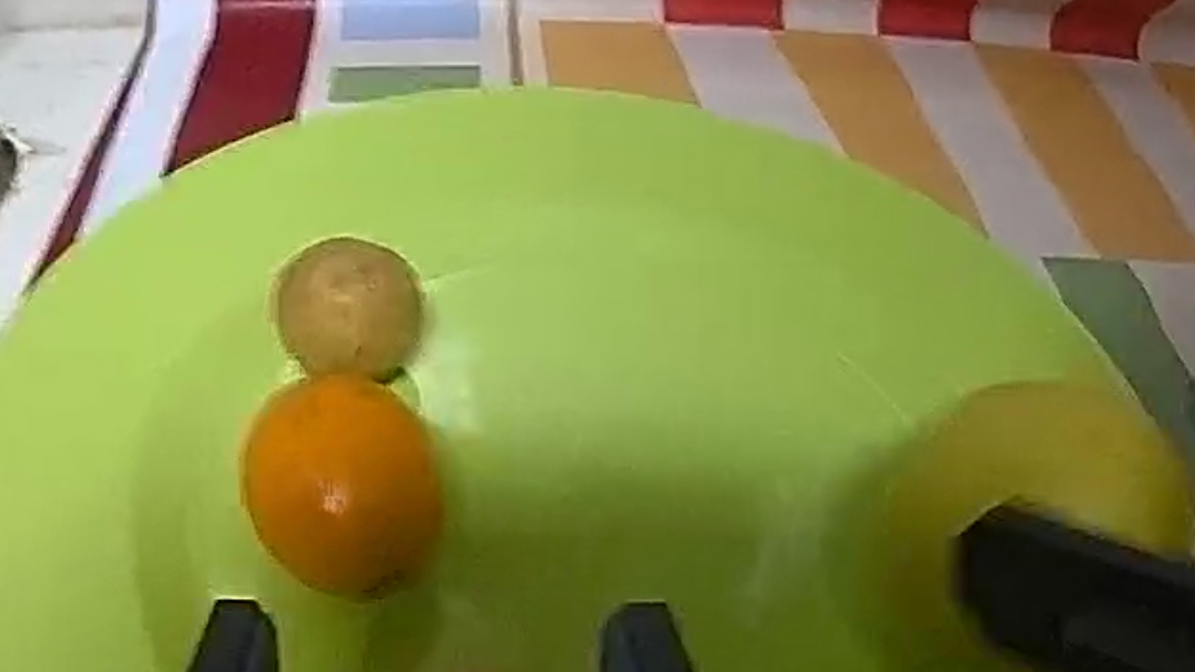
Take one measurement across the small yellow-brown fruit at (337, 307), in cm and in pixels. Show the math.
Real size: about 2.8 cm
Edge pixels: (272, 301), (426, 316)
Size in pixels = sqrt((426 - 272)^2 + (316 - 301)^2) = 155 px
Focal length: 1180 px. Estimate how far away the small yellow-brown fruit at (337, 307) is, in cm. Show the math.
Distance = focal length * real size / size in pixels = 1180 * 2.8 / 155 = 21.3 cm
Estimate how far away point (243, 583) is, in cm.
18.9
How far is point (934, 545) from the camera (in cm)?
15.7
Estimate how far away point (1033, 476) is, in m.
0.145
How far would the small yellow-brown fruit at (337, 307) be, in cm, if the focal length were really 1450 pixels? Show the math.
Distance = focal length * real size / size in pixels = 1450 * 2.8 / 155 = 26.2 cm
